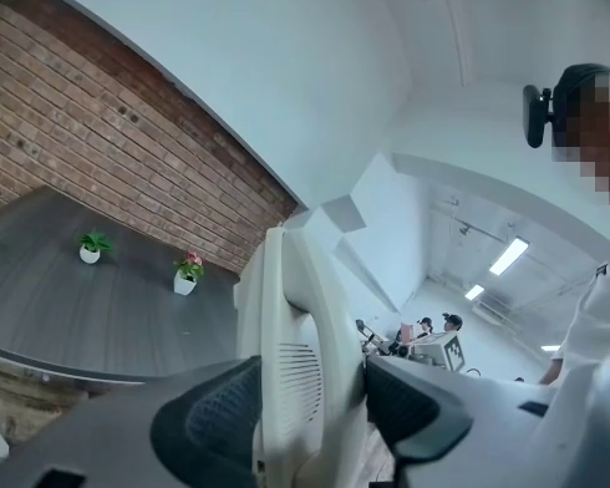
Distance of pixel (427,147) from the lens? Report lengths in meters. 1.125 m
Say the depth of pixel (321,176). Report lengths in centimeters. 124.0 cm
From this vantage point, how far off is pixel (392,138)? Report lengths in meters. 1.307 m
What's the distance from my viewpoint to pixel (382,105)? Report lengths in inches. 50.8 in
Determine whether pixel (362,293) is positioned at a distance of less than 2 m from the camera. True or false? false
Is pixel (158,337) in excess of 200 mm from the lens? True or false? true
